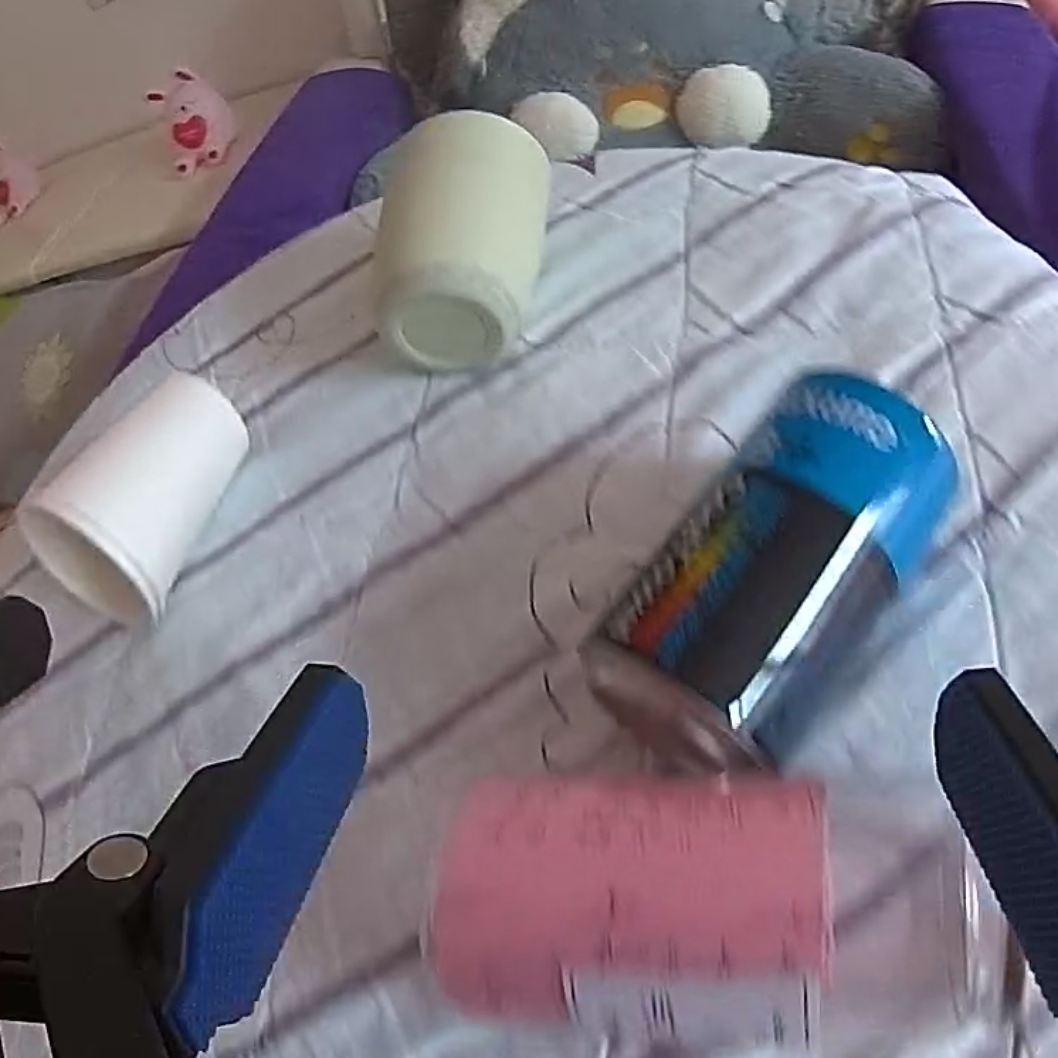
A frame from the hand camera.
Let's figure out how wide the pale green cup at pixel (463, 240) is. [cm] Use a full sentence. -> A grasp on the pale green cup at pixel (463, 240) requires a jaw opening of about 7 cm.
Which is closer to where the photo was taken from, the pale green cup at pixel (463, 240) or the pink-sleeved cup at pixel (634, 892)? Use a full sentence. -> Between the pale green cup at pixel (463, 240) and the pink-sleeved cup at pixel (634, 892), the lens is nearest to the pink-sleeved cup.
What is the true 3D distance from the pale green cup at pixel (463, 240) to the pink-sleeved cup at pixel (634, 892) (cm)? Use a full sentence. -> The pale green cup at pixel (463, 240) and the pink-sleeved cup at pixel (634, 892) sit about 26 cm from each other.
